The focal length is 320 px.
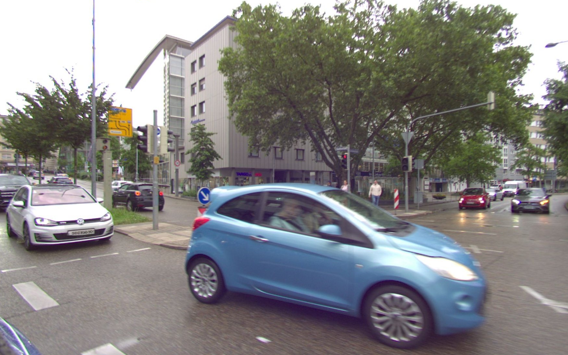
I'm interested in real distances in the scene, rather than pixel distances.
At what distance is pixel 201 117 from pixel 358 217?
139 ft

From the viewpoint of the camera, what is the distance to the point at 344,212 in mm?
3245

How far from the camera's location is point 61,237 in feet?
23.1

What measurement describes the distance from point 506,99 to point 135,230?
23.0 metres

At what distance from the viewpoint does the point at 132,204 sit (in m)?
15.4

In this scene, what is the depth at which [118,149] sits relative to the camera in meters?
56.0

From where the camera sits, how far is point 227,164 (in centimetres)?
3846

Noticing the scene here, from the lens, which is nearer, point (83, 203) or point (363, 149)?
point (83, 203)

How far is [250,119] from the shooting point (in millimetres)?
22283

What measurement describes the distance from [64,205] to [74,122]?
34.4 ft

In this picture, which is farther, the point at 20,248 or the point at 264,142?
the point at 264,142

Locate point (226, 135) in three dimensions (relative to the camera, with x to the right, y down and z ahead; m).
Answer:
(-6.86, -4.86, 38.56)

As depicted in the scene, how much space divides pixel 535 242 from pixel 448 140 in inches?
1275

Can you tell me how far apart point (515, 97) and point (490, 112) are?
13178 mm

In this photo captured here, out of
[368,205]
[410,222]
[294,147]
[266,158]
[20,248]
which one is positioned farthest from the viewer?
[266,158]

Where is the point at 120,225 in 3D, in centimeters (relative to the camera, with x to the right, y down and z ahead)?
(-539, 153, 1050)

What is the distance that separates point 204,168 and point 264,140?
800 cm

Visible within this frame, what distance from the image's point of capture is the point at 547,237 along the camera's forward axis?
29.5ft

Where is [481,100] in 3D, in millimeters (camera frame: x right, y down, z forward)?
(12218, -4653, 20405)

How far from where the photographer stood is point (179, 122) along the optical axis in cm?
5611

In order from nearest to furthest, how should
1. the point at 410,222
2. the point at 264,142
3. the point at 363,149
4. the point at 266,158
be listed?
the point at 410,222
the point at 363,149
the point at 264,142
the point at 266,158

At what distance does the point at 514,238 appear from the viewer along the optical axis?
907 cm

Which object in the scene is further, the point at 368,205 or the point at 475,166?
the point at 475,166
